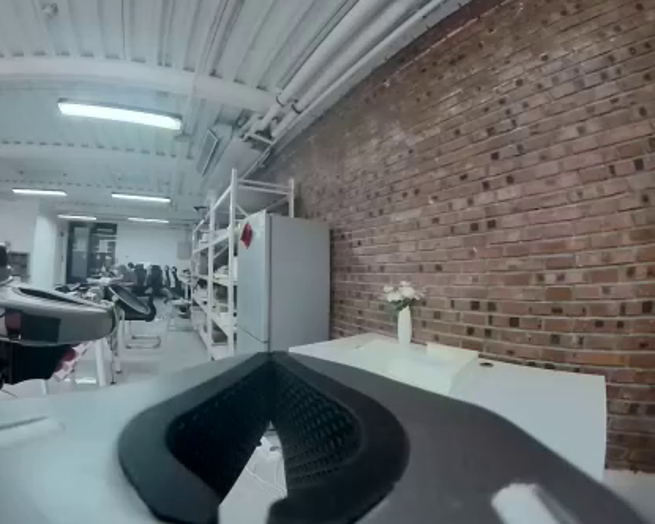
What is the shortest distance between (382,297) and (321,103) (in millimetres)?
1630

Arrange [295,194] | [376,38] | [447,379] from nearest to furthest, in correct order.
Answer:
1. [447,379]
2. [376,38]
3. [295,194]

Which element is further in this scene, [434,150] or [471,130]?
[434,150]

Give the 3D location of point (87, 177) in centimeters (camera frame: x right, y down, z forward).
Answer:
(-439.4, -154.0, 289.2)

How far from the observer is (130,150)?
2.578 m

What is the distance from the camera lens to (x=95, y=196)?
312.4cm

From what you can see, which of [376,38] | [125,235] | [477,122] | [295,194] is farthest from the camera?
[125,235]

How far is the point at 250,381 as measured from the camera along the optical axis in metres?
0.084

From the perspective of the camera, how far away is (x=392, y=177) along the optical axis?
1.425m

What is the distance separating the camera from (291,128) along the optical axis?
6.864 ft

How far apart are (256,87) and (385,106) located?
1.344m

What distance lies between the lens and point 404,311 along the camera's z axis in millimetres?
1300

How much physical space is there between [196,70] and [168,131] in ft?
4.140

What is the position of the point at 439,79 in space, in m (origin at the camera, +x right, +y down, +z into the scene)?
(0.673, -0.986, 1.106)

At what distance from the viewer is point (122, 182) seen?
335.4 cm

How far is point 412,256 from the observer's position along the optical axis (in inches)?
52.60

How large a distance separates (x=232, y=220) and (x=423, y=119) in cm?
154.2

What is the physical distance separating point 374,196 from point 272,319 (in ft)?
3.372

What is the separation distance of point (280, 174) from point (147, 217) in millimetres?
3160

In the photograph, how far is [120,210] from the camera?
3.441 metres

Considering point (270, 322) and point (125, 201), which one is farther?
point (125, 201)

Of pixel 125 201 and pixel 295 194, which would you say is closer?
pixel 295 194

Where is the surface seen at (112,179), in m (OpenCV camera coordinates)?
(-3.950, -1.527, 3.175)
